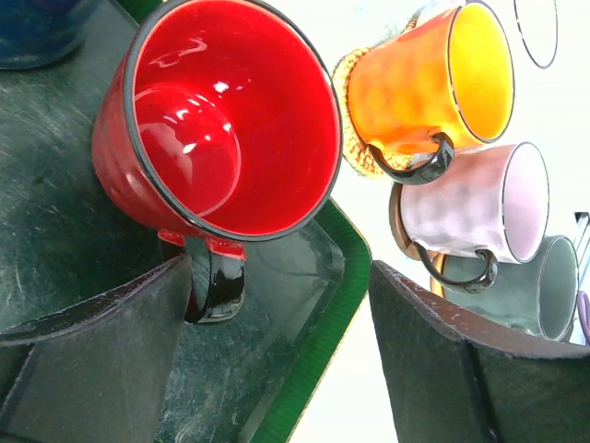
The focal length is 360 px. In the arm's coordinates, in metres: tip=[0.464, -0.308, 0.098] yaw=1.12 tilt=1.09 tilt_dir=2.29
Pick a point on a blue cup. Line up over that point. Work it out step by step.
Blue cup: at (41, 31)
Where the gripper would land: (208, 261)
Offset right in the picture ≈ -0.085 m
Offset up in the picture ≈ 0.082 m
Picture right, in the arm's axes = (cos(yaw), sin(yaw)) = (cos(1.12), sin(1.12)) = (0.436, 0.900)
Picture up, in the arm's axes = (-sin(yaw), cos(yaw)) = (-0.900, 0.436)
Move = offset right · picture right + offset up · picture up = -0.085 · (0.436, 0.900) + 0.082 · (-0.900, 0.436) = (-0.111, -0.041) m
Goal = tip + move = (0.464, -0.308) + (-0.111, -0.041) = (0.353, -0.349) m
Distance to move = √((-0.111)² + (-0.041)²) = 0.118 m
Lined up already (within 0.02 m)? 0.118 ≥ 0.02, so no
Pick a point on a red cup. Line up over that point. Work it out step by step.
Red cup: at (218, 138)
Where the gripper would land: (208, 261)
Offset right in the picture ≈ -0.009 m (measured parallel to the ground, though from here the point appears right of the landing spot)
Offset up in the picture ≈ 0.063 m
Picture right, in the arm's axes = (cos(yaw), sin(yaw)) = (cos(1.12), sin(1.12)) = (0.436, 0.900)
Picture up, in the arm's axes = (-sin(yaw), cos(yaw)) = (-0.900, 0.436)
Move = offset right · picture right + offset up · picture up = -0.009 · (0.436, 0.900) + 0.063 · (-0.900, 0.436) = (-0.061, 0.019) m
Goal = tip + move = (0.464, -0.308) + (-0.061, 0.019) = (0.403, -0.289) m
Distance to move = √((-0.061)² + 0.019²) = 0.064 m
Lined up already (within 0.02 m)? 0.064 ≥ 0.02, so no
